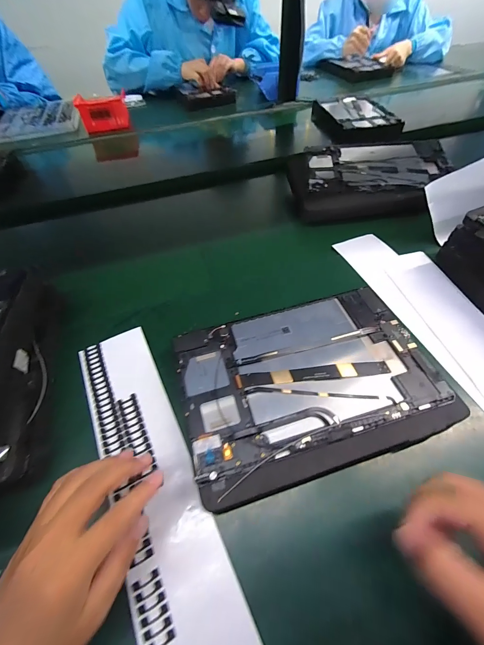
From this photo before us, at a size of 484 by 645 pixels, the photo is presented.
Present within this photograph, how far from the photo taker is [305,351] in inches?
11.58

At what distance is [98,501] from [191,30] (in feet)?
4.175

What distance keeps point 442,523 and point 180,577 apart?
185 millimetres

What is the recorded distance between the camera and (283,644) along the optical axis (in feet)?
0.624

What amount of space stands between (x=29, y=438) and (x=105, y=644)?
162mm

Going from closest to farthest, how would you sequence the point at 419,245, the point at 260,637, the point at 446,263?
1. the point at 260,637
2. the point at 446,263
3. the point at 419,245

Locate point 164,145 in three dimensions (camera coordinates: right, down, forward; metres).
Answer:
(-0.327, -0.744, 1.183)

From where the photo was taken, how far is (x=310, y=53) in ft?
3.401

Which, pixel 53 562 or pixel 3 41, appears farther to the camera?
pixel 3 41

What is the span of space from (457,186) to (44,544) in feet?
1.734

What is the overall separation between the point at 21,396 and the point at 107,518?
161 millimetres

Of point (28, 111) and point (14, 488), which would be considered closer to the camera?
point (14, 488)

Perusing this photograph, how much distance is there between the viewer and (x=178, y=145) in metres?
1.194

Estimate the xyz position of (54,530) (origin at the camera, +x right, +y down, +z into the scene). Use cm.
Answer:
(-11.1, 12.4, 16.8)

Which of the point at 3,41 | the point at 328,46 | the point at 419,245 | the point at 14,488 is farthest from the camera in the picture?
the point at 328,46

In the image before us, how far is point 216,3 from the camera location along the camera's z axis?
2.448ft

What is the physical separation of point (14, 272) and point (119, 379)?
6.14 inches

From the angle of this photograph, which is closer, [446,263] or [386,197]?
[446,263]

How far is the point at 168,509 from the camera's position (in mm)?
236

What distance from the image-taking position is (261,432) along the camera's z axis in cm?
24.6

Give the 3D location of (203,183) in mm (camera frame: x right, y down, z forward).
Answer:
(-134, -488, 988)

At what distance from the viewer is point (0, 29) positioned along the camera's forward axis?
2.772 feet

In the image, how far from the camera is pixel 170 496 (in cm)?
24.1
